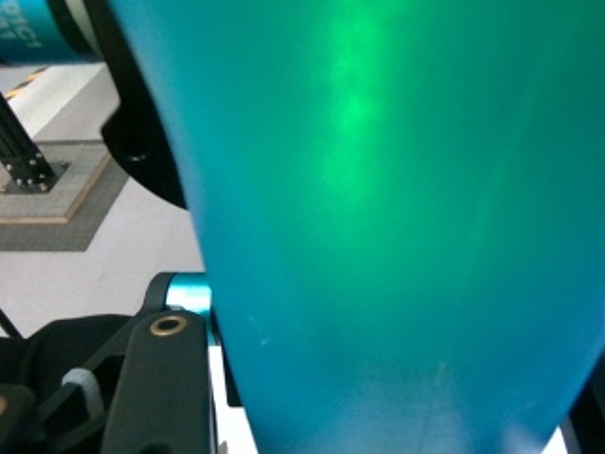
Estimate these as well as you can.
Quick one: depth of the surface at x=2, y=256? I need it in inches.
It's 49.3 inches away.
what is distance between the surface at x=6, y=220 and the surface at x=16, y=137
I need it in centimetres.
It's about 27.0 centimetres.
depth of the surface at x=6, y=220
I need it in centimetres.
135.1 centimetres.
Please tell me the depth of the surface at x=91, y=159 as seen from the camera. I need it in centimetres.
I'd say 155.5 centimetres.
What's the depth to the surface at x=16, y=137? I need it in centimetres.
That's 136.8 centimetres.
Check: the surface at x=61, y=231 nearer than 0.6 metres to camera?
no
